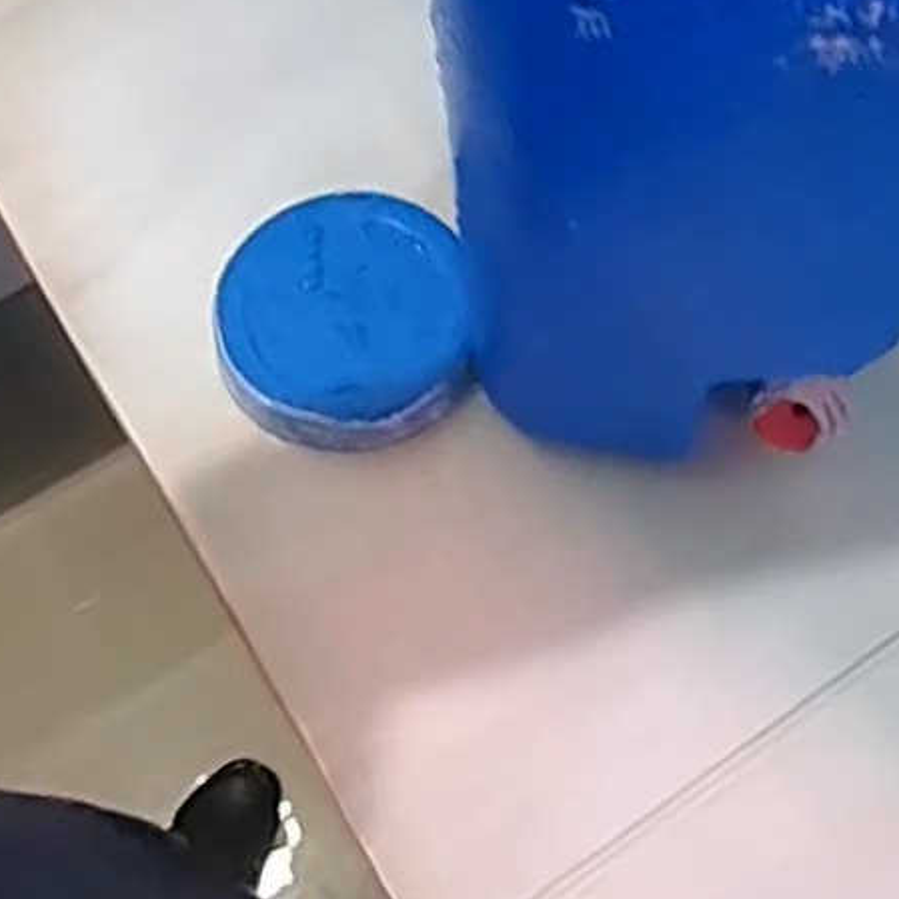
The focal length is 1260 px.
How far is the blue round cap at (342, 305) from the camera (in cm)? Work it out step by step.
Endpoints: (211, 320), (470, 320)
True size ~ 11.9 cm
Apparent size = 470 - 211 = 259 px
Depth = focal length * true size / apparent size = 1260 * 11.9 / 259 = 57.9 cm
